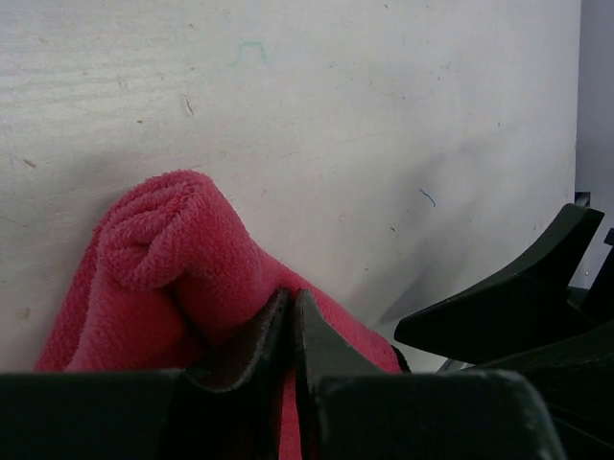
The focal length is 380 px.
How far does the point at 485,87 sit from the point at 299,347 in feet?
0.967

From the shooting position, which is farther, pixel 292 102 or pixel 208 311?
pixel 292 102

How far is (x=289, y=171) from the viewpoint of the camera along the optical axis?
160 mm

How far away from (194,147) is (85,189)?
37 millimetres

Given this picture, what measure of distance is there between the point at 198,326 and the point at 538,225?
18.24 inches

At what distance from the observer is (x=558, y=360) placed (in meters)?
0.135

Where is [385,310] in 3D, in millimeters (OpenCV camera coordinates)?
(43, 46, 224)

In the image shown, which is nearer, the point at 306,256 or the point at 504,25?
the point at 306,256

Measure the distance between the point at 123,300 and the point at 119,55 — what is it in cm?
7.2

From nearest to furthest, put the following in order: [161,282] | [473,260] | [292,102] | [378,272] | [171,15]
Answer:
[161,282] < [171,15] < [292,102] < [378,272] < [473,260]

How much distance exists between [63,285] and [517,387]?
114mm

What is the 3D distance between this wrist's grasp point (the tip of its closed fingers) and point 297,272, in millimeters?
22

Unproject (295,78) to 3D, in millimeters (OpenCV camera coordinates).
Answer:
(-7, -66, 158)

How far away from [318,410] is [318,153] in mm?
149

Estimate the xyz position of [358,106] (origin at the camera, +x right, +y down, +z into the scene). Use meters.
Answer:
(0.023, -0.064, 0.189)

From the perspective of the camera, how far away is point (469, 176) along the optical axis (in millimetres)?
293

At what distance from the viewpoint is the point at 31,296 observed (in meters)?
0.100

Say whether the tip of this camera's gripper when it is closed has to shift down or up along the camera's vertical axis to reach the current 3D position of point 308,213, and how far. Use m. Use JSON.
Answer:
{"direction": "up", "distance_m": 0.033}

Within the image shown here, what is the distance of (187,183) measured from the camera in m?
0.099

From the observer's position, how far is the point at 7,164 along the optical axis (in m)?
0.094

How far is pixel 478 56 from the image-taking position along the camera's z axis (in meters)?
0.285

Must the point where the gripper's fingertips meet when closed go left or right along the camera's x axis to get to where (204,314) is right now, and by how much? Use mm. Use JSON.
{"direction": "left", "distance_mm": 23}

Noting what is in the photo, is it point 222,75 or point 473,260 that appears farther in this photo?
point 473,260

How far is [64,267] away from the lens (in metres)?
0.105

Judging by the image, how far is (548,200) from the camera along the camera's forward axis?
1.550 feet

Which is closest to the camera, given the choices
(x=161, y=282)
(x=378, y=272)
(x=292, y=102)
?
(x=161, y=282)

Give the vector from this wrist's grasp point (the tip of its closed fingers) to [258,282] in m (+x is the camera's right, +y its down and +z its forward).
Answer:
(-0.009, -0.009, -0.031)
